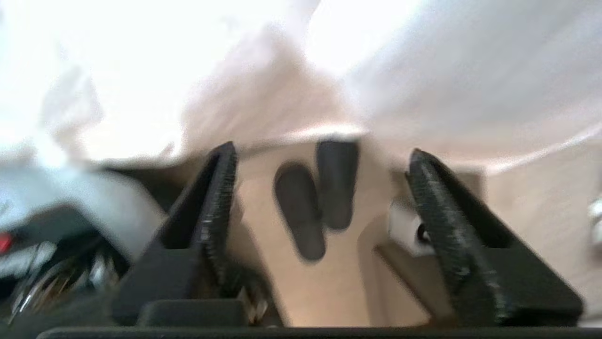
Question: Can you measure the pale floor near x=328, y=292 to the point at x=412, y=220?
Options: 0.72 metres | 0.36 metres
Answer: 0.36 metres

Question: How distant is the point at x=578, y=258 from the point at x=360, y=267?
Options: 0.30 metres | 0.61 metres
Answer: 0.61 metres

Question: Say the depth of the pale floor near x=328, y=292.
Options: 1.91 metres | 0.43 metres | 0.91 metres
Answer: 0.91 metres

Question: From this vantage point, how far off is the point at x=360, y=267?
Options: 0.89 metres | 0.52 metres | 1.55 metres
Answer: 0.89 metres

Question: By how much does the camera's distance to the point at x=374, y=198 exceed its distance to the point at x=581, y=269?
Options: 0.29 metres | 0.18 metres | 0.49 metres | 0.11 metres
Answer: 0.49 metres

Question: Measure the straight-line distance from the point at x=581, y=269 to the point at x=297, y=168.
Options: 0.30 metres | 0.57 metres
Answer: 0.57 metres

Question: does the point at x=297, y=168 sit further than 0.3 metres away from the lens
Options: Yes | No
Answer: Yes

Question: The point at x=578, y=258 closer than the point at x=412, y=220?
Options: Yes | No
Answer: Yes

